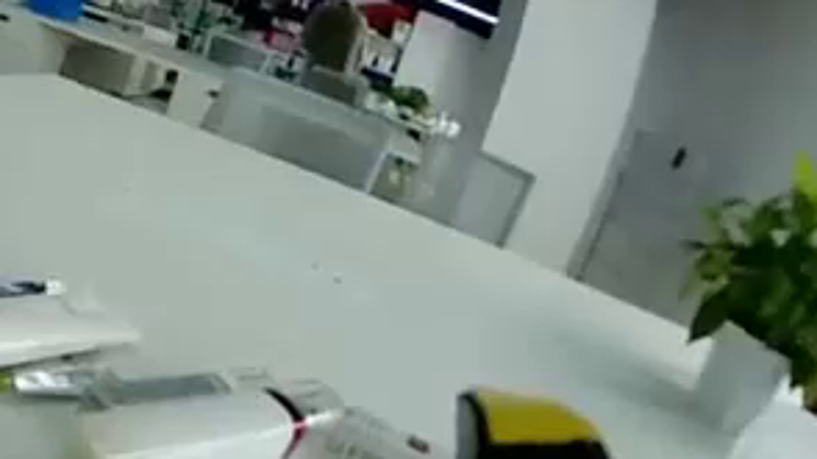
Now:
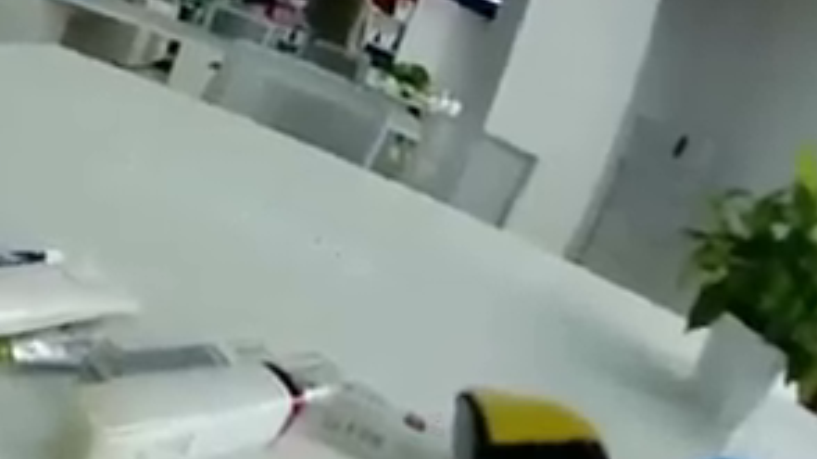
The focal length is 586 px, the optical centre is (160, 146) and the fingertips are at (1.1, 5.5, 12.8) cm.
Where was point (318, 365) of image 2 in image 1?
[318, 391]
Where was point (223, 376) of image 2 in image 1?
[225, 403]
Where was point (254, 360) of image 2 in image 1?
[256, 386]
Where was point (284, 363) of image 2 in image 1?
[286, 389]
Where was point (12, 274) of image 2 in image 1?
[14, 304]
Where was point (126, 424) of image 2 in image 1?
[128, 451]
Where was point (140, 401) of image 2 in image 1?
[142, 429]
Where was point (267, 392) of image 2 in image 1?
[269, 418]
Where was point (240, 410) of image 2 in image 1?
[242, 436]
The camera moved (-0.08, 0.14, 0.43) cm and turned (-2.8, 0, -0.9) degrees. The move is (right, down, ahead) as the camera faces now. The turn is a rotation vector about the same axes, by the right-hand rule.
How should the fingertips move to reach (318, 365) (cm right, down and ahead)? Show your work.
Match in image 1: (318, 391)
Lens distortion: too large to triangulate
Estimated depth ≈ 31.9 cm
Right of the camera ≈ 9.3 cm
Down from the camera ≈ 12.9 cm
From the fingertips = (right, down, depth) - fingertips = (9.3, 12.9, 31.9) - (1.1, 5.5, 12.8) = (8.2, 7.4, 19.1) cm
Between the fingers? no
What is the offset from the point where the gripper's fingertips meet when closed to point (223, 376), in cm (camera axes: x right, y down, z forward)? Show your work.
Match in image 1: (225, 403)
Lens distortion: too large to triangulate
Estimated depth ≈ 28.1 cm
Right of the camera ≈ 3.2 cm
Down from the camera ≈ 11.7 cm
From the fingertips = (right, down, depth) - fingertips = (3.2, 11.7, 28.1) - (1.1, 5.5, 12.8) = (2.1, 6.2, 15.3) cm
Between the fingers? no
